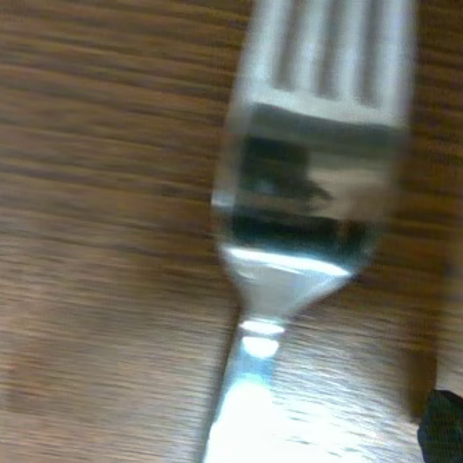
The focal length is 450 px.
Q1. Verify: TCP axis passes within 34 millimetres of the fork near (318, 115). Answer yes or no.
A1. no

Q2. Estimate how much forward motion is left before the fingertips draw even with the fork near (318, 115). Measure in mm.
A2. Looks like 7 millimetres.

